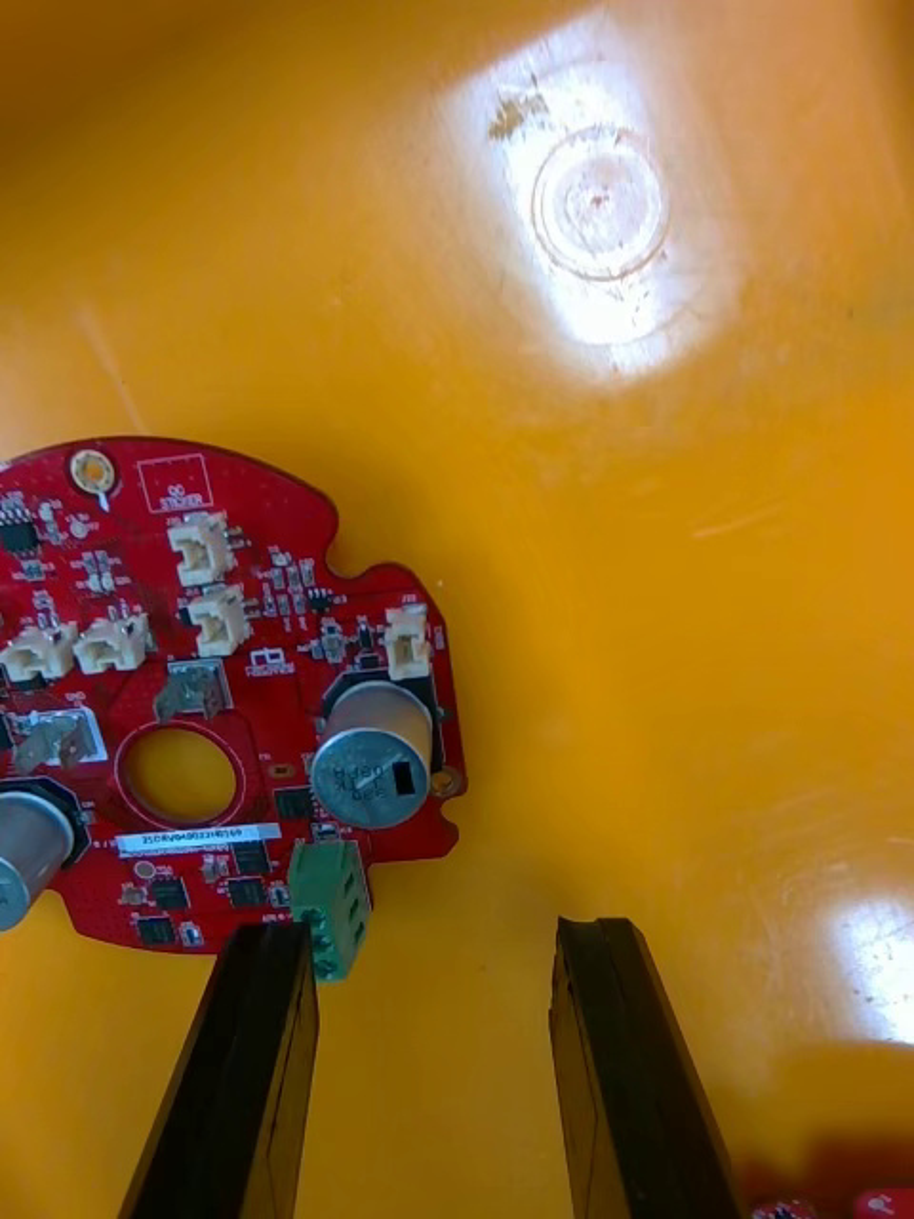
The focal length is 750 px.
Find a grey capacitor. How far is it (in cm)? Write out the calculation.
Pixel: (376, 755)
Edges: (371, 682), (371, 827)
Apparent span = 827 - 682 = 145 px
Actual span ≈ 2.0 cm
Distance from the camera = focal length * actual span / apparent span = 750 * 2.0 / 145 = 10.3 cm
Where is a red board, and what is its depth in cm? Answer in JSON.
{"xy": [277, 536], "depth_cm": 10.7}
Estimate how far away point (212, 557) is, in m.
0.10
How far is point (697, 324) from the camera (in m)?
0.11
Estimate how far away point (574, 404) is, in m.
0.12
